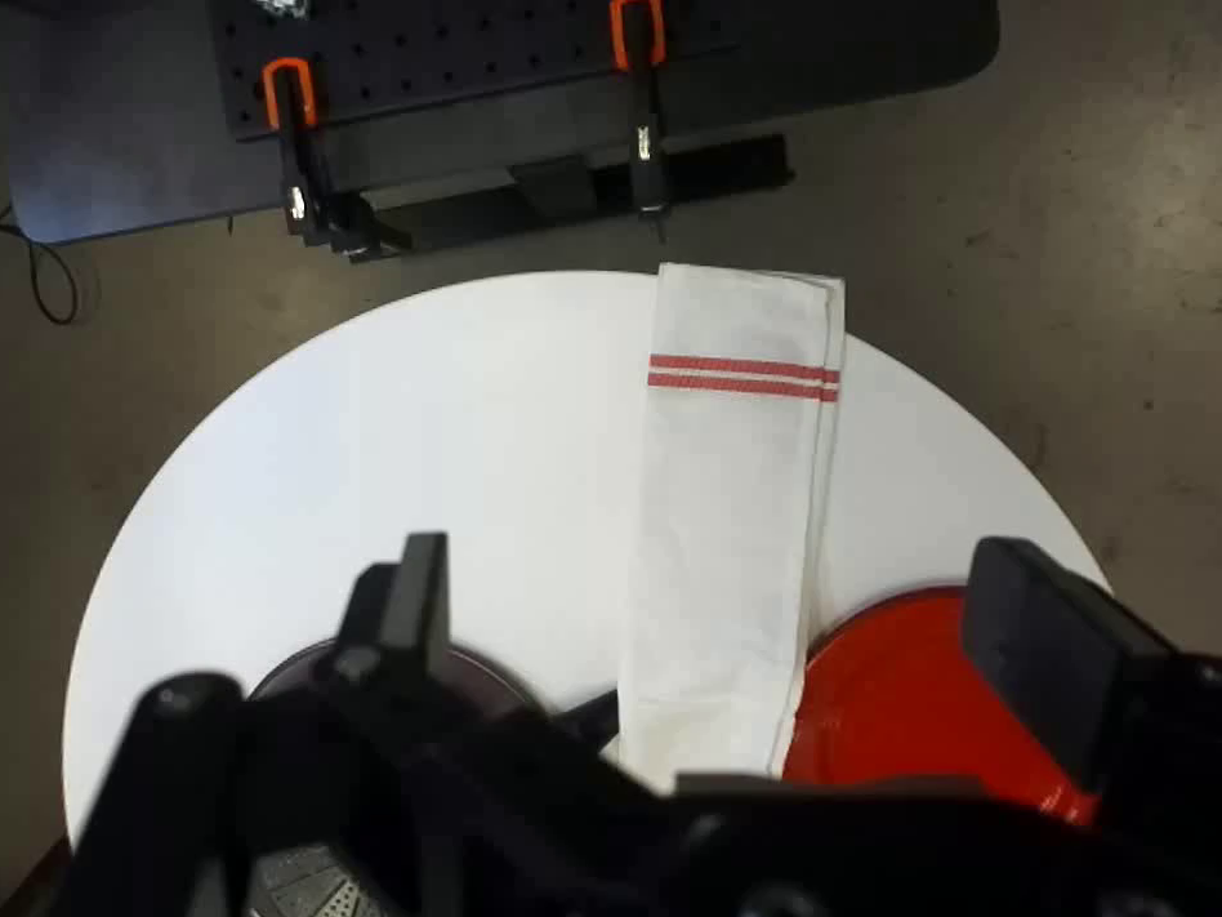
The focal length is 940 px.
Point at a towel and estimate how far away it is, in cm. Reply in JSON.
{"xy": [750, 326], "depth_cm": 71.6}
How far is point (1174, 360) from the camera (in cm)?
136.9
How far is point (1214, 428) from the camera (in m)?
1.370
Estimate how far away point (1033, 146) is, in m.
1.369
